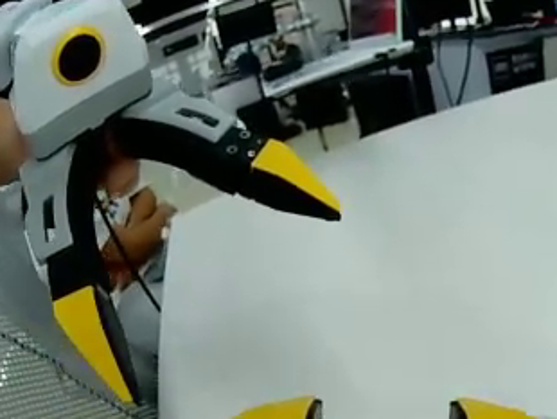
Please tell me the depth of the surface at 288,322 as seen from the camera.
Approx. 25 centimeters

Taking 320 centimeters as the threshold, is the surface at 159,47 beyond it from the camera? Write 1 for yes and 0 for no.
1

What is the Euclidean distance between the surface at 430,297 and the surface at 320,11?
Approx. 479 centimeters

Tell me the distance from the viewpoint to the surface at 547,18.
Approx. 176 centimeters

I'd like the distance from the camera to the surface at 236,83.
Approx. 334 centimeters

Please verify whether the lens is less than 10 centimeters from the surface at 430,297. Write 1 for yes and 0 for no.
0

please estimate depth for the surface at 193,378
Approx. 23 centimeters

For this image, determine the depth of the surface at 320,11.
Approx. 429 centimeters

